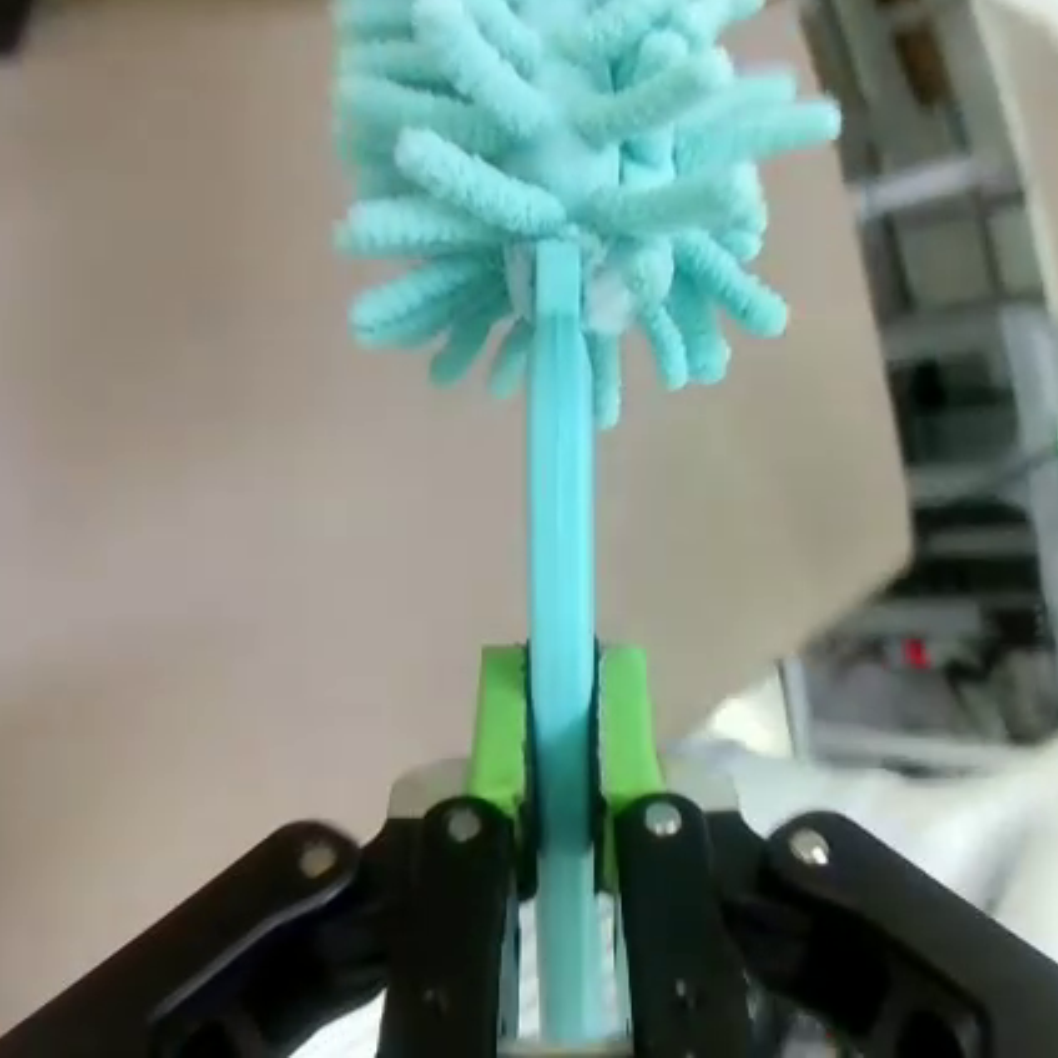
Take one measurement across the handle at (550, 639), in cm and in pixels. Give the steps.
Actual span ≈ 1.0 cm
Edges: (526, 640), (594, 639)
Apparent span = √((594 - 526)² + (640 - 639)²) = 68 px
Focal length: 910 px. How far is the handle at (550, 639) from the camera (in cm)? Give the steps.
Distance = focal length × actual span / apparent span = 910 × 1.0 / 68 = 13.4 cm
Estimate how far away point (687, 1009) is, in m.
0.079
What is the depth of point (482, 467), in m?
0.448
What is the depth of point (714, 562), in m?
0.555
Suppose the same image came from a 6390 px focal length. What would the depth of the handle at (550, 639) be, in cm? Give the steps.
Distance = focal length × actual span / apparent span = 6390 × 1.0 / 68 = 94.0 cm
